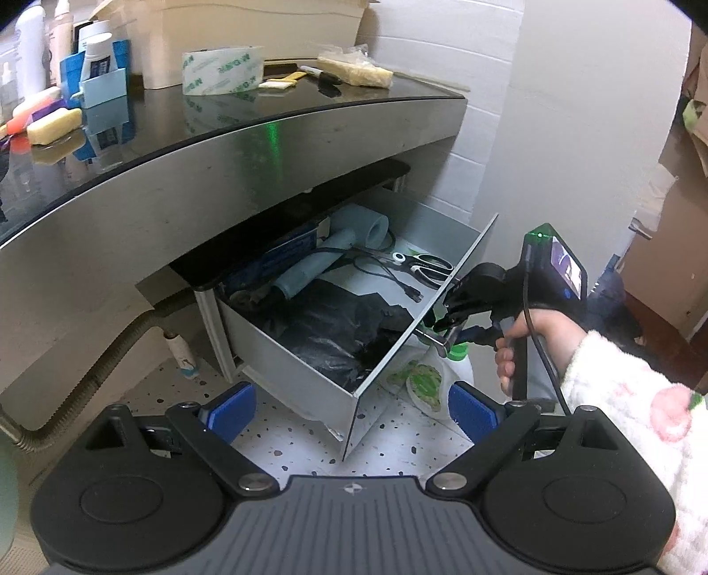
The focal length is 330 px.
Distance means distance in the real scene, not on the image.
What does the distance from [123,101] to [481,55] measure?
0.51 meters

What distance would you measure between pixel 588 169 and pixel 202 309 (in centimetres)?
58.5

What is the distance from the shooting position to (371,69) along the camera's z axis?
301mm

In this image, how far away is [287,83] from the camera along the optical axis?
26.3 centimetres

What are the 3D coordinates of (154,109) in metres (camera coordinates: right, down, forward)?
(-0.164, -0.162, 0.196)

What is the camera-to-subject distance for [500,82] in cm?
40.0

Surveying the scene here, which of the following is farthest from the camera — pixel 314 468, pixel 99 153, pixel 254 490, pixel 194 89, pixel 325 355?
pixel 314 468

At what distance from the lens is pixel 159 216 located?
0.16 m

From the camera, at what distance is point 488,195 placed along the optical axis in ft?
1.75

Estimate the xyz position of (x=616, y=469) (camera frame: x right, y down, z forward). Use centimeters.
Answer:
(6.1, 3.7, 5.1)

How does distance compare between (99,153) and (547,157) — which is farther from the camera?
(547,157)

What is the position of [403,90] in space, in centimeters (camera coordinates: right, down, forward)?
(6.1, -27.4, 34.4)

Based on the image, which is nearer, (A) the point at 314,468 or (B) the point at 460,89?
(B) the point at 460,89

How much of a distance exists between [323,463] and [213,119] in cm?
75.7

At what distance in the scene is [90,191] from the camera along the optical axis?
4.36 inches

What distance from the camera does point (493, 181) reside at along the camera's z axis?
0.51 meters

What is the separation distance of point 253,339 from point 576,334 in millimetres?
321

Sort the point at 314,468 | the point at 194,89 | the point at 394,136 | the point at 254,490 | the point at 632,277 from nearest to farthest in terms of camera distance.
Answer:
the point at 254,490 < the point at 194,89 < the point at 394,136 < the point at 314,468 < the point at 632,277

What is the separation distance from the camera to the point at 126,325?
1.819ft

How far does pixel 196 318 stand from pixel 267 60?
0.36 metres

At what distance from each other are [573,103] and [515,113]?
10.3cm

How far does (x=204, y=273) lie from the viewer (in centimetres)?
32.2

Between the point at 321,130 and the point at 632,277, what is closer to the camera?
the point at 321,130
